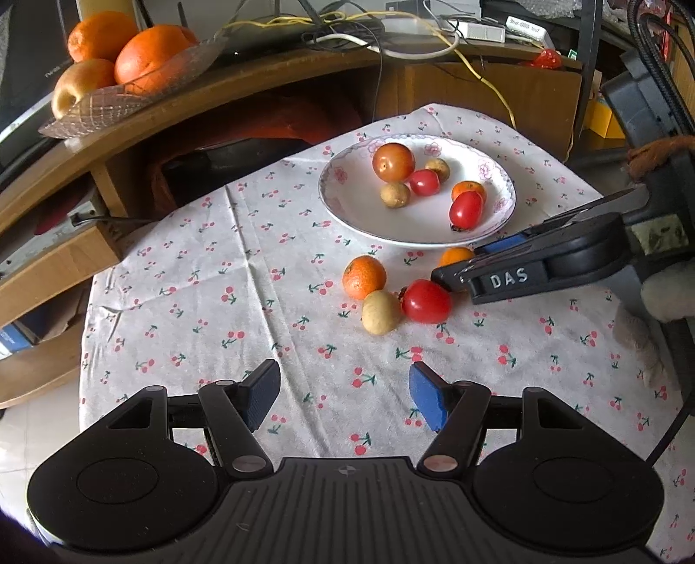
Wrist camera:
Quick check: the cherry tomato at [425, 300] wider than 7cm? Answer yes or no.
no
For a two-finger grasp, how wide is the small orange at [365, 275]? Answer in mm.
approx. 32mm
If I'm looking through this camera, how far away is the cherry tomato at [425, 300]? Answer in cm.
approx. 21.2cm
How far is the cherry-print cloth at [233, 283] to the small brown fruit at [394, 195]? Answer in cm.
approx. 16.1cm
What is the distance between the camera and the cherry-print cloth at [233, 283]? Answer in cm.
approx. 26.5cm
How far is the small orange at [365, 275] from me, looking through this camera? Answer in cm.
approx. 22.6cm
